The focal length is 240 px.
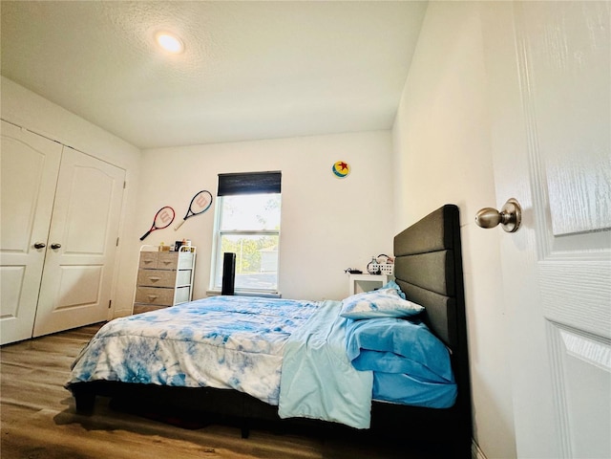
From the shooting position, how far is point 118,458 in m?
1.11

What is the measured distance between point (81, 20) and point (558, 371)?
310 cm

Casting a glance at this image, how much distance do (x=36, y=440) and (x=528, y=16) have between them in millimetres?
2394

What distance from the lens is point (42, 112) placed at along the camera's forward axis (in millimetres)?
2688

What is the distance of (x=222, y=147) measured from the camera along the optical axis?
363cm

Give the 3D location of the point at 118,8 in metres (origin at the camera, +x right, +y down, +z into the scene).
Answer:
(-1.32, -1.56, 1.71)

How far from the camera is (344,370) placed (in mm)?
1113

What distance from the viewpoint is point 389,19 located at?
176 cm

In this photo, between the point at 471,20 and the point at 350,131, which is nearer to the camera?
the point at 471,20

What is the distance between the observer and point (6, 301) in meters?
2.40

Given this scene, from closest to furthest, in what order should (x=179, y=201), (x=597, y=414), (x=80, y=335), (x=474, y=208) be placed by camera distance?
1. (x=597, y=414)
2. (x=474, y=208)
3. (x=80, y=335)
4. (x=179, y=201)

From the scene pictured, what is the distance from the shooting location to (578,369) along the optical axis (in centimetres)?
36

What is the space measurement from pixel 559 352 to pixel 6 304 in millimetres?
3954

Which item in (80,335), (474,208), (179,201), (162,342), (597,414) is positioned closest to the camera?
(597,414)

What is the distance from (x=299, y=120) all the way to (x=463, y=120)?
222 cm

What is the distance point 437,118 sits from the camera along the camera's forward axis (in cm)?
148

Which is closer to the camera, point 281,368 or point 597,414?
point 597,414

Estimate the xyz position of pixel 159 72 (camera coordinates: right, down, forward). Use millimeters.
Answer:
(-1372, -1480, 2291)

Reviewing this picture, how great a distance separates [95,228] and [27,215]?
0.71 m

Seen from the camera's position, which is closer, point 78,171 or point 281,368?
point 281,368

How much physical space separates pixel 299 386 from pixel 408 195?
183 centimetres

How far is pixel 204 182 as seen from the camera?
3617 mm

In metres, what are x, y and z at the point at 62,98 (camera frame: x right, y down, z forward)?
(-2.70, -1.46, 2.70)
